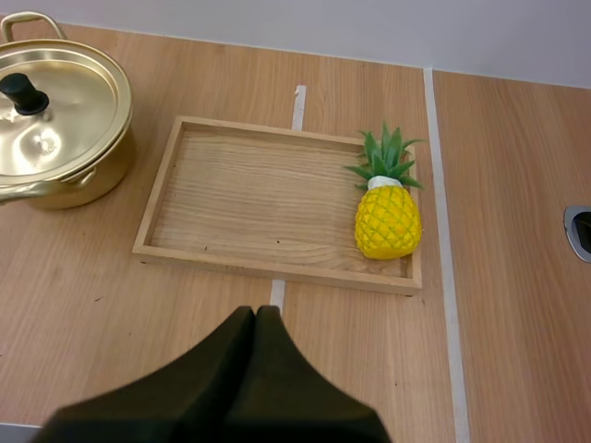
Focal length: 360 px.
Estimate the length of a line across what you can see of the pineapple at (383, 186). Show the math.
Actual span ≈ 12.7 cm
Endpoints: (383, 128), (385, 258)
Apparent span = √((385 − 383)² + (258 − 128)²) = 130 px
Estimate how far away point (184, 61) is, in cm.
45.0
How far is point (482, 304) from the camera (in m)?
0.344
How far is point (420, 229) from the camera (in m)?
0.307
